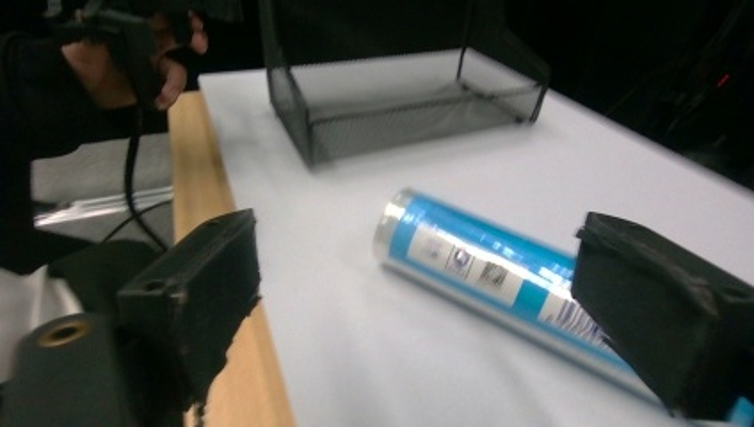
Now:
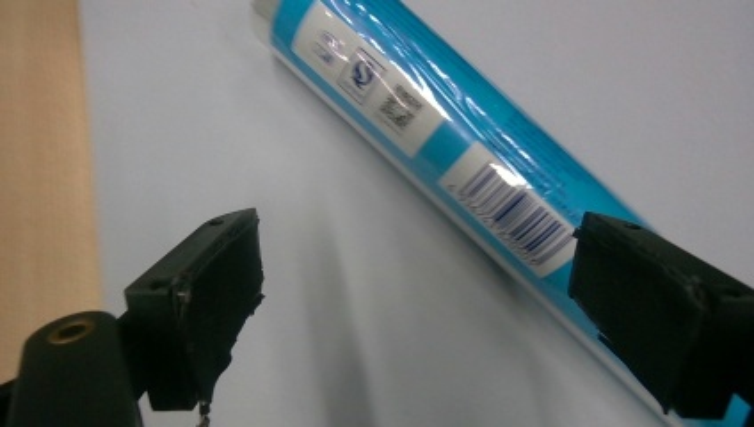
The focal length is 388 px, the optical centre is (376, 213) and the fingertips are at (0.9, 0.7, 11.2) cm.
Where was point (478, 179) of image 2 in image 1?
[566, 308]
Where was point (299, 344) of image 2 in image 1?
out of view
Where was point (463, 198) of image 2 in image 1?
[560, 326]
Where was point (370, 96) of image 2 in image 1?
[471, 270]
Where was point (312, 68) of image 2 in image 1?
[422, 264]
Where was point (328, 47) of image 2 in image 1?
[434, 247]
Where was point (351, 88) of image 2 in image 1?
[455, 269]
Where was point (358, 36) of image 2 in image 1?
[454, 237]
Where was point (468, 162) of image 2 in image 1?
[554, 300]
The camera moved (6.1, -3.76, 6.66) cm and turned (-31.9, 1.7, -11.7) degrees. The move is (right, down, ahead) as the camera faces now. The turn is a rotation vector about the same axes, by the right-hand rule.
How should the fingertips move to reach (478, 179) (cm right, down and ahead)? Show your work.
In image 1: (566, 308)
Lens distortion: small
With the camera's turn undone = (566, 308) rotated by (31.9, -1.7, 11.7) degrees = (551, 124)
Parallax in x = 551 - 478 = 73 px
Pixels from centre = 551 - 376 = 175 px
Depth = (focal length × move right - pixels from centre × move ahead) / parallax = (388 × 6.1 - 175 × 6.66) / 73 = (2366.8 - 1165.5) / 73 = 1201.3 / 73 = 16.5 cm
Right of the camera = (x - centre x) × depth / focal length = (478 - 376) × 16.5 / 388 = 4.3 cm
Down from the camera = (y - centre y) × depth / focal length = (179 - 213) × 16.5 / 388 = -1.4 cm
From the fingertips = (right, down, depth) - fingertips = (4.3, -1.4, 16.5) - (0.9, 0.7, 11.2) = (3.4, -2.1, 5.3) cm
If I closed now, would that point be between the fingertips? no
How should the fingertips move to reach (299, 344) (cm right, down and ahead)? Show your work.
In image 1: out of view, so can't triangulate
Depth by eye ≈ 17.5 cm
Right of the camera = (x - centre x) × depth / focal length = (299 - 376) × 17.5 / 388 = -3.5 cm
Down from the camera = (y - centre y) × depth / focal length = (344 - 213) × 17.5 / 388 = 5.9 cm
From the fingertips = (right, down, depth) - fingertips = (-3.5, 5.9, 17.5) - (0.9, 0.7, 11.2) = (-4.4, 5.2, 6.3) cm
If I closed now, would that point be between the fingertips? no
